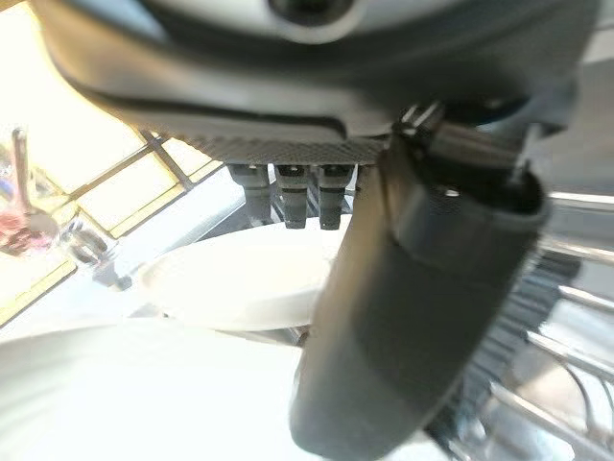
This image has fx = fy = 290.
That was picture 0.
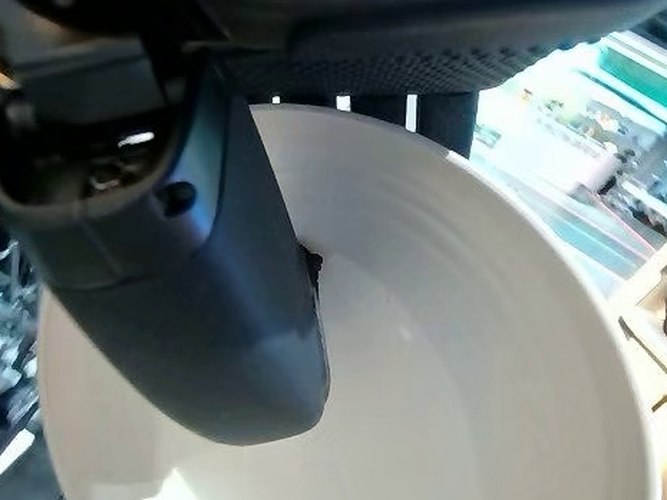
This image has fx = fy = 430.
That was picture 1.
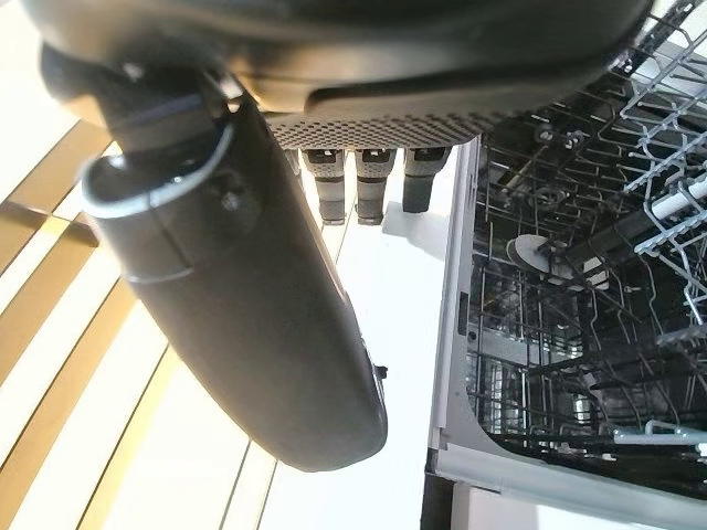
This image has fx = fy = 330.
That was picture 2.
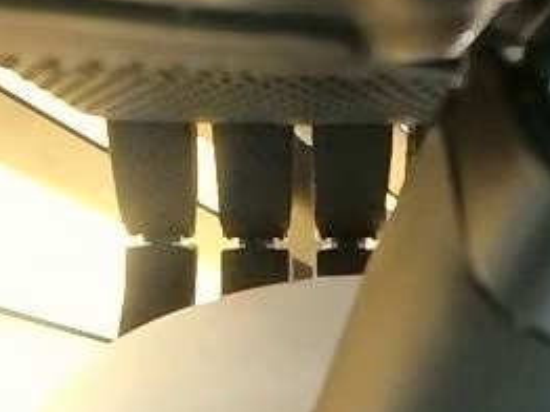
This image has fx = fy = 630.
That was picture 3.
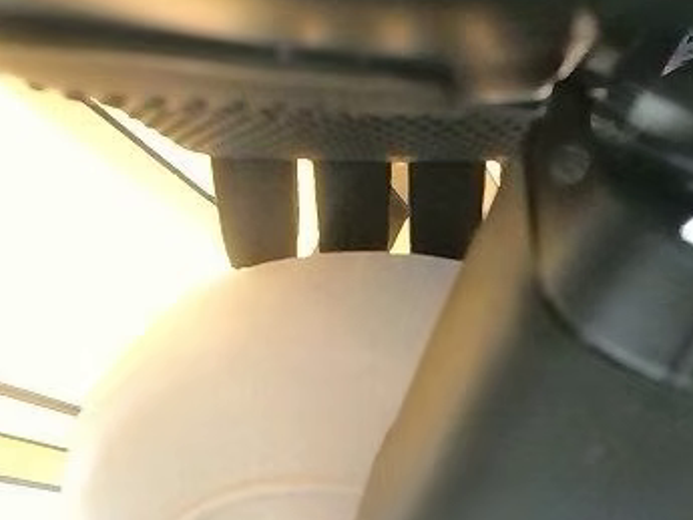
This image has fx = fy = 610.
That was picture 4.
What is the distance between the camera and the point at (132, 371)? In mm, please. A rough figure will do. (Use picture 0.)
124mm
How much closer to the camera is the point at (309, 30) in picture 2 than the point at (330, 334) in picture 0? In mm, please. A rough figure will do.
28mm
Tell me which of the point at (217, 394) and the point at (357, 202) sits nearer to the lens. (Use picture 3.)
the point at (217, 394)
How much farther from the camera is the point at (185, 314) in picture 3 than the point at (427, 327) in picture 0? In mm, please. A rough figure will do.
51mm
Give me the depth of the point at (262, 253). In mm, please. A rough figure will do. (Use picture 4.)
123mm
